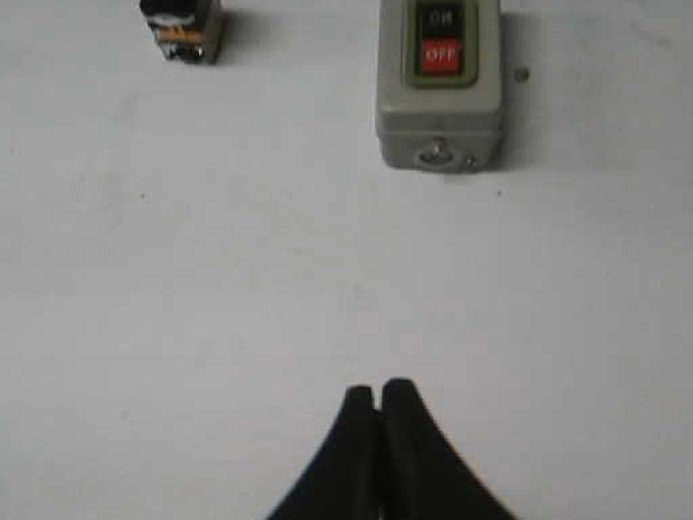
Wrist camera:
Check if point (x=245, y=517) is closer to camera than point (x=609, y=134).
Yes.
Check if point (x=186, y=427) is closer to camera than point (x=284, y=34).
Yes.
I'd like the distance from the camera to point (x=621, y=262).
It's about 318 millimetres away.
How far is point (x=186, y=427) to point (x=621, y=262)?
It's about 217 millimetres.
